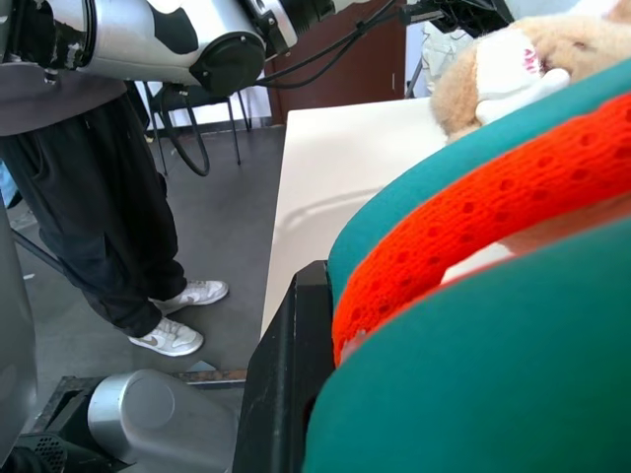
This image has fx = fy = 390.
Let me check the distance from the person at (x=129, y=227) to the spot at (x=79, y=182). Roughly is fine.
Answer:
approx. 0.19 meters
Can you see whether the spot at (x=416, y=225) or the person at (x=129, y=227) is farther from the camera?
Answer:
the person at (x=129, y=227)
depth of the spot at (x=69, y=192) relative to the spot at (x=64, y=447), how much more
Roughly is fine.
Answer:
approx. 0.50 meters
Find the depth of the spot at (x=79, y=182). Roughly is fine.
Answer:
approx. 0.79 meters
